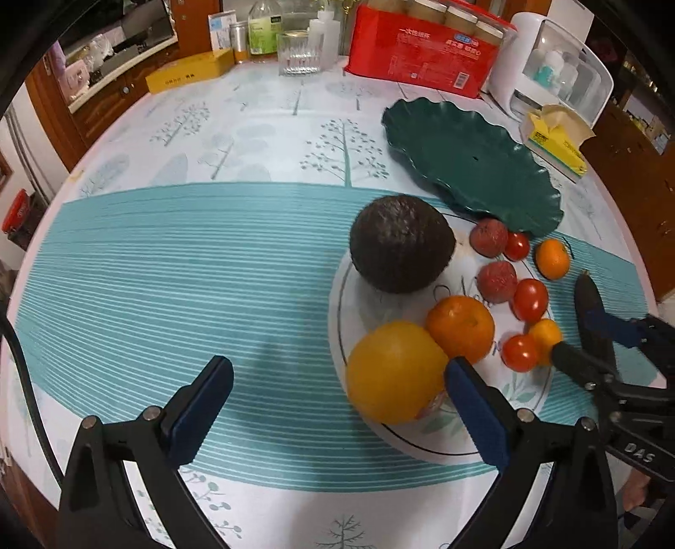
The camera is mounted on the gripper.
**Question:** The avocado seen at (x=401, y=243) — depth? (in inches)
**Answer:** 5.1 inches

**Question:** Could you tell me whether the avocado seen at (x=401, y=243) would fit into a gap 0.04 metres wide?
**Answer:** no

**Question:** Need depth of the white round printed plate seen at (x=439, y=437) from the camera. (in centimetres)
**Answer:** 13.5 centimetres

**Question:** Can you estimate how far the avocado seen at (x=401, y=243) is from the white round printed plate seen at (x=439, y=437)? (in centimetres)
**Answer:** 12.2 centimetres

